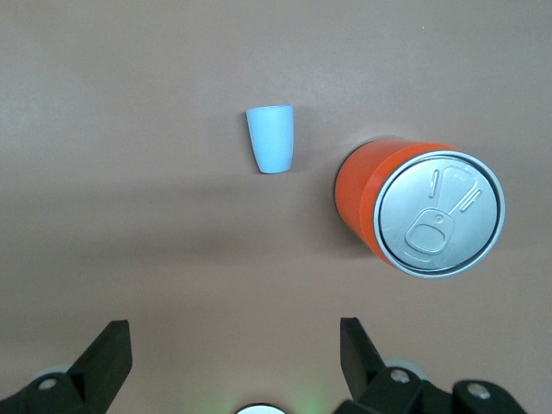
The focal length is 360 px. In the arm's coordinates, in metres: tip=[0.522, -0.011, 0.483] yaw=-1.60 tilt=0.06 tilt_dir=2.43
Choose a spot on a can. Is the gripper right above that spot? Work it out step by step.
Can: at (424, 202)
Going straight down, the gripper lands at: (261, 182)
Gap right in the image ≈ 0.208 m
Gap up in the image ≈ -0.001 m
Image right, in the arm's axes = (cos(yaw), sin(yaw)) = (cos(-1.60), sin(-1.60)) = (-0.029, -1.000)
Image up, in the arm's axes = (-sin(yaw), cos(yaw)) = (1.000, -0.029)
Move = gap right · image right + gap up · image up = 0.208 · (-0.029, -1.000) + (-0.001) · (1.000, -0.029) = (-0.007, -0.208) m
New position = tip + move = (0.522, -0.011) + (-0.007, -0.208) = (0.515, -0.219) m
Length of the move = √((-0.007)² + (-0.208)²) = 0.208 m
Lined up (within 0.02 m)? 0.208 ≥ 0.02, so no
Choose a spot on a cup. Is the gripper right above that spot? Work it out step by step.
Cup: at (270, 123)
Going straight down, the gripper lands at: (261, 182)
Gap right in the image ≈ 0.018 m
Gap up in the image ≈ 0.103 m
Image right, in the arm's axes = (cos(yaw), sin(yaw)) = (cos(-1.60), sin(-1.60)) = (-0.029, -1.000)
Image up, in the arm's axes = (-sin(yaw), cos(yaw)) = (1.000, -0.029)
Move = gap right · image right + gap up · image up = 0.018 · (-0.029, -1.000) + 0.103 · (1.000, -0.029) = (0.102, -0.021) m
New position = tip + move = (0.522, -0.011) + (0.102, -0.021) = (0.624, -0.032) m
Length of the move = √(0.102² + (-0.021)²) = 0.104 m
Lined up (within 0.02 m)? 0.104 ≥ 0.02, so no
